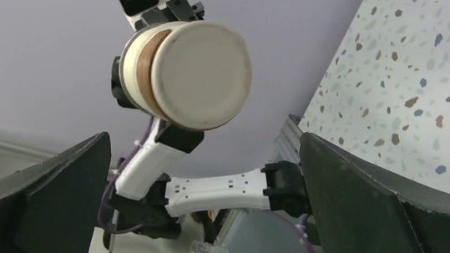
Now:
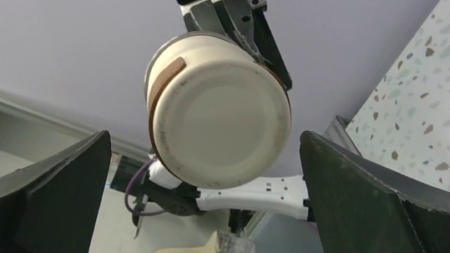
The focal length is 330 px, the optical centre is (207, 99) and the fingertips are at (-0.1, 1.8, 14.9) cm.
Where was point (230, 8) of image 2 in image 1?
[177, 12]
